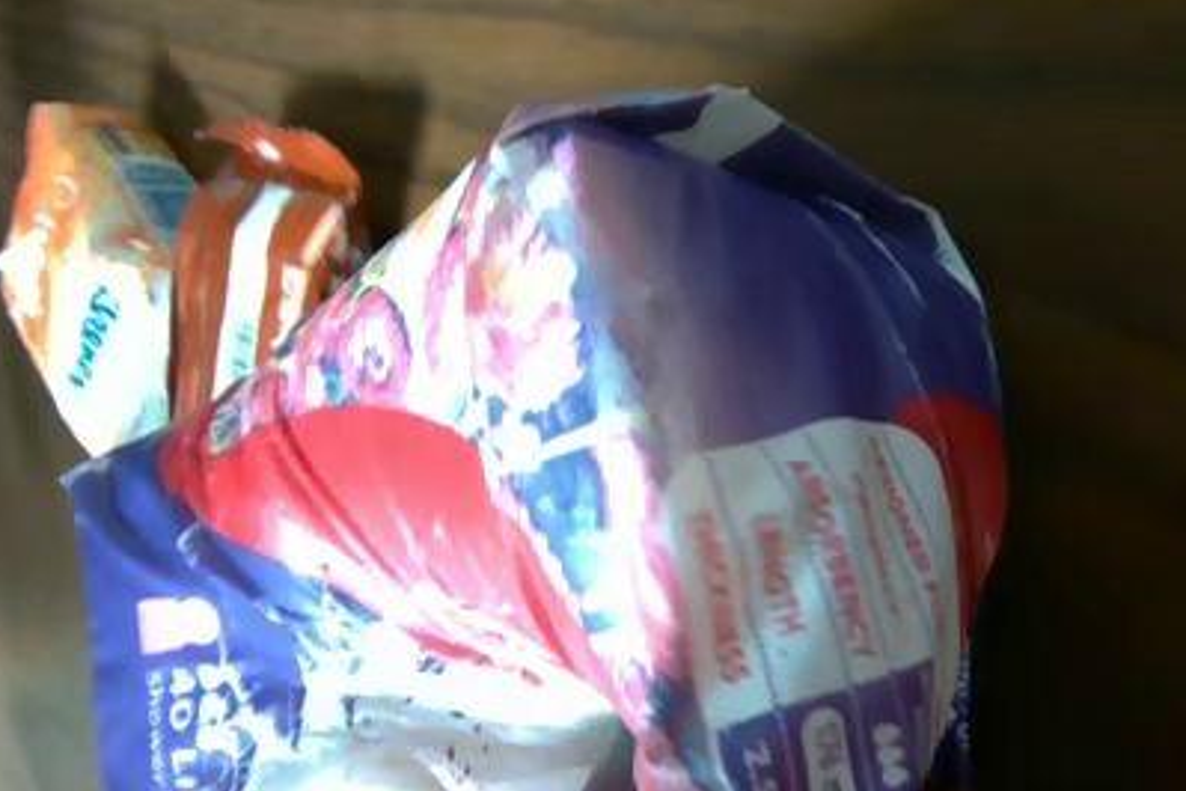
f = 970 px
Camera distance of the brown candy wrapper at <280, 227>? 16.9 cm
